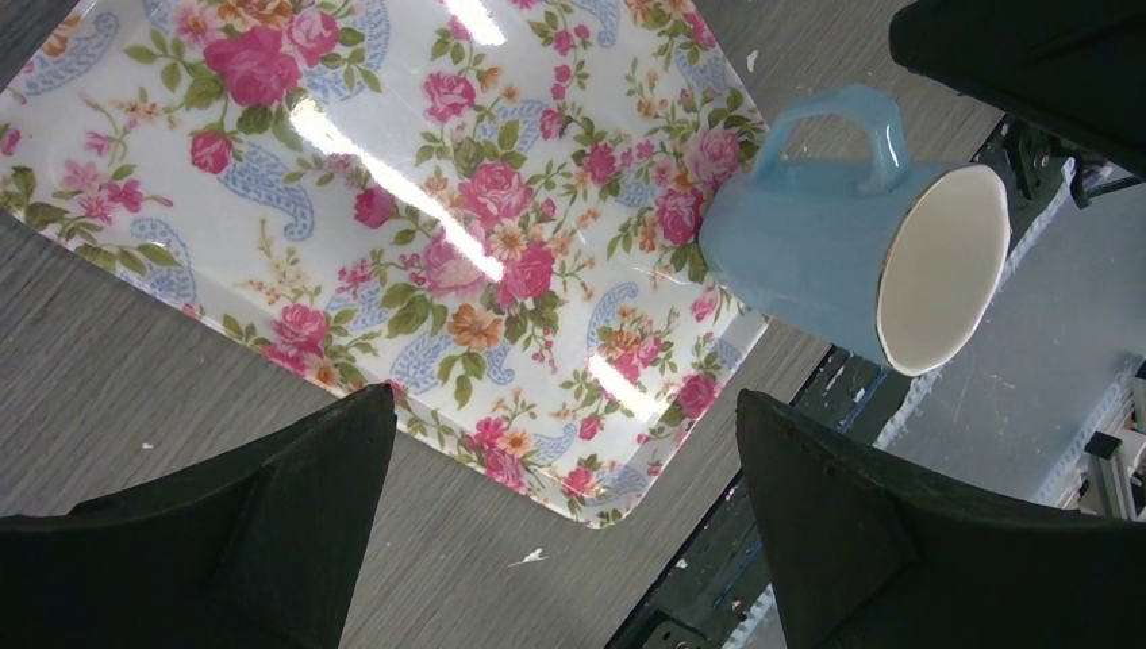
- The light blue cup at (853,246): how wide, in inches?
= 3.1
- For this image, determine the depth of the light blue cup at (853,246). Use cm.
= 21.2
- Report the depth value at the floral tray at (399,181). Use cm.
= 21.9
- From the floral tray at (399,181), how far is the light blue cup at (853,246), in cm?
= 17.0
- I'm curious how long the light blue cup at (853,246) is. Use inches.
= 4.5
